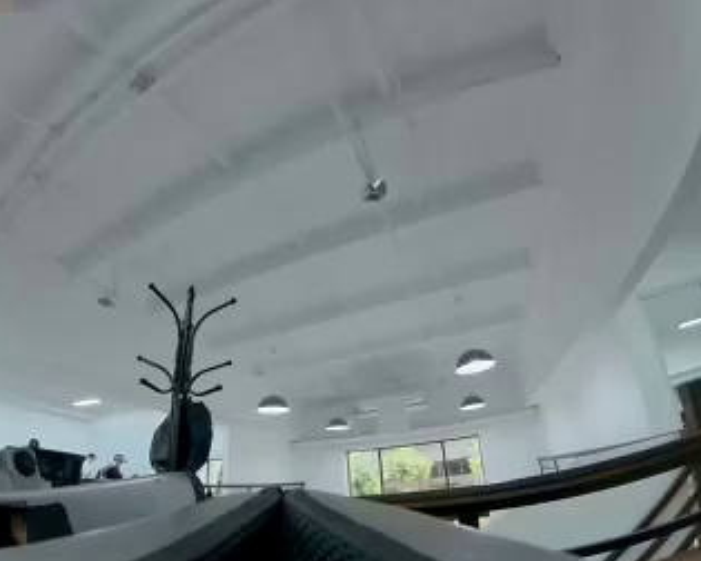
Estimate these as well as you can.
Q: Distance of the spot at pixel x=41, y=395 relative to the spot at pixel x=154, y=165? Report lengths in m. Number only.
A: 6.36
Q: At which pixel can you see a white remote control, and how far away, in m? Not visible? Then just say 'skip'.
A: skip
